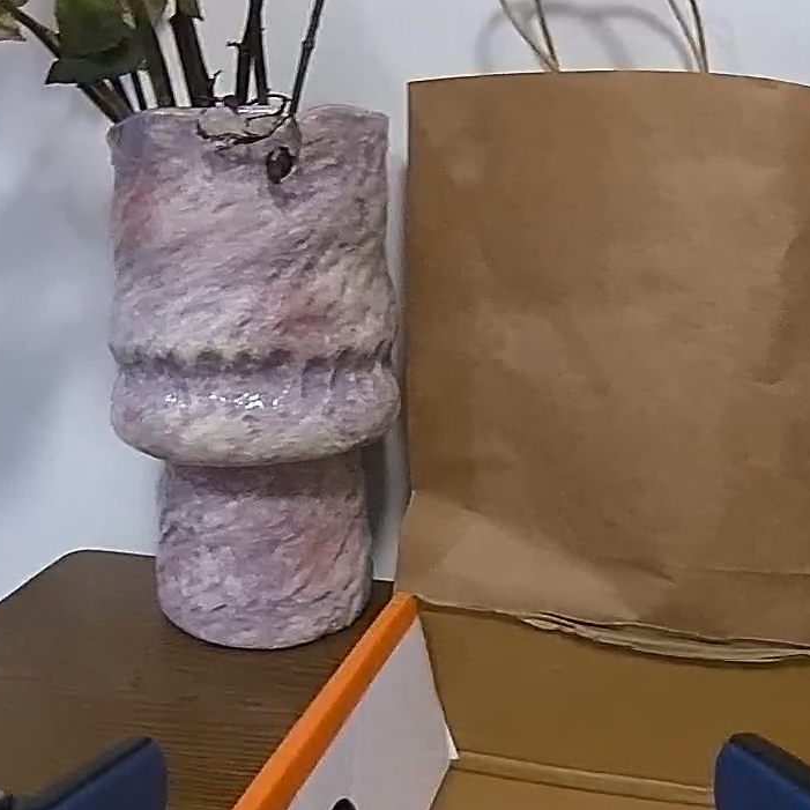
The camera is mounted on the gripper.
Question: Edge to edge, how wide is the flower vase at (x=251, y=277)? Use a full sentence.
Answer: The breadth of the flower vase at (x=251, y=277) is about 124 mm.

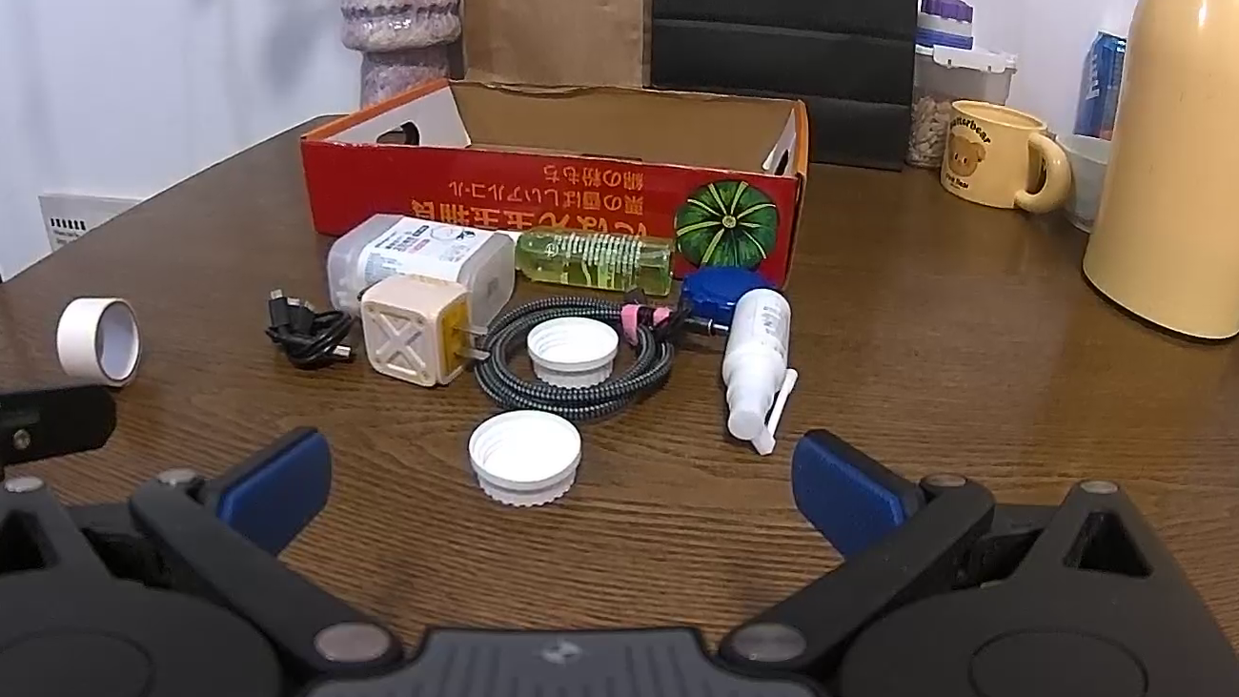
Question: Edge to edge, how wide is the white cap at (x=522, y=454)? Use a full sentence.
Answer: The breadth of the white cap at (x=522, y=454) is about 40 mm.

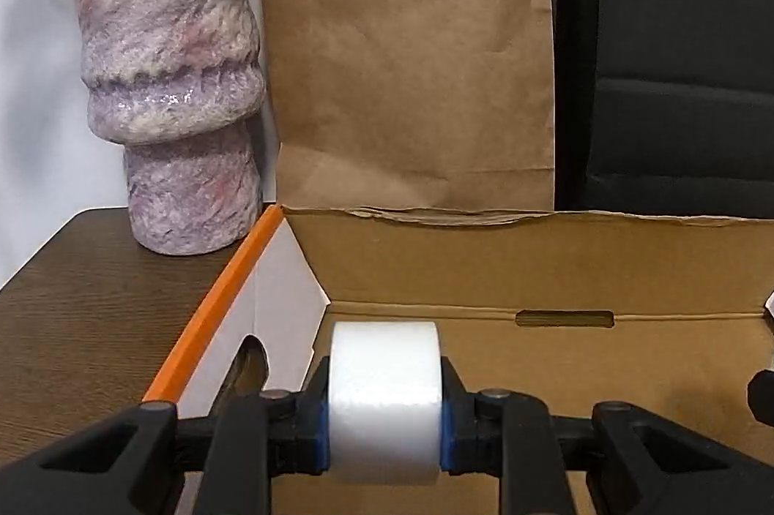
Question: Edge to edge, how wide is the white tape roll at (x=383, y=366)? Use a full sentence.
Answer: The breadth of the white tape roll at (x=383, y=366) is about 24 mm.

